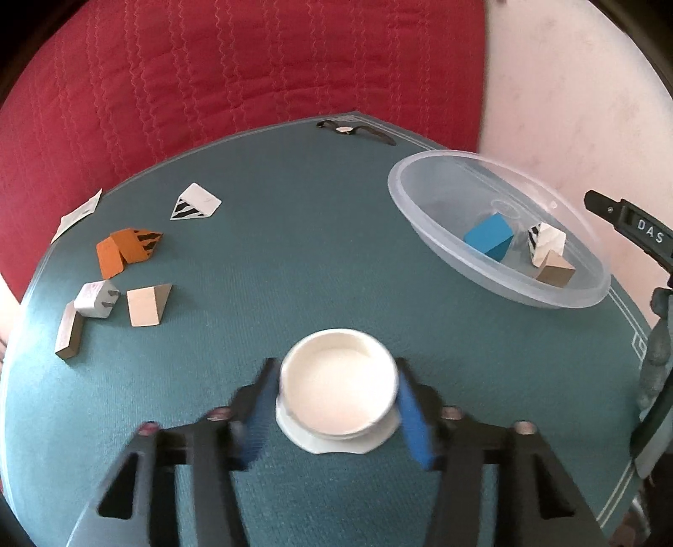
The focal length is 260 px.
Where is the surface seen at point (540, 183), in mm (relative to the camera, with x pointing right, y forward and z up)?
(236, 214, 132)

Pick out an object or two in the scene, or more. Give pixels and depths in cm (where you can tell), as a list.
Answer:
- brown block (69, 335)
- white round cup (338, 389): 10.5 cm
- red quilt (210, 84)
- blue block (490, 240): 17.1 cm
- white plug adapter (94, 299)
- zebra-striped white block (544, 242): 16.5 cm

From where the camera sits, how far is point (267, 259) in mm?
184

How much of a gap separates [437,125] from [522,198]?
54.8 cm

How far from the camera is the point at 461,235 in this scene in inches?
7.71

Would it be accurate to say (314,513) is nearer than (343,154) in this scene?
Yes

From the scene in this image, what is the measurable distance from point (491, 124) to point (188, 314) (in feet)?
3.267

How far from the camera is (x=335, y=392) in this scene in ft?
0.341

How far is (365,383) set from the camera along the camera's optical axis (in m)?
0.106

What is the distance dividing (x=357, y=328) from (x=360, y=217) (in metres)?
0.110

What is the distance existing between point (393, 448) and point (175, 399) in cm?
11.8

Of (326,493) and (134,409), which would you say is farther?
(134,409)

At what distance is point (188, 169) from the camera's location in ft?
1.105

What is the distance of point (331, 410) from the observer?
0.098m

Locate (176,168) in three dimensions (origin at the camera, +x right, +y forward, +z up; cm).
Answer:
(-28.7, 35.3, 22.6)

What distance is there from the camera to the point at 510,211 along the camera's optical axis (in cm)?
22.2

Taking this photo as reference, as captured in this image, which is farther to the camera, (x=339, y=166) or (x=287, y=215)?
(x=339, y=166)

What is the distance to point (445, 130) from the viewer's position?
0.632 meters
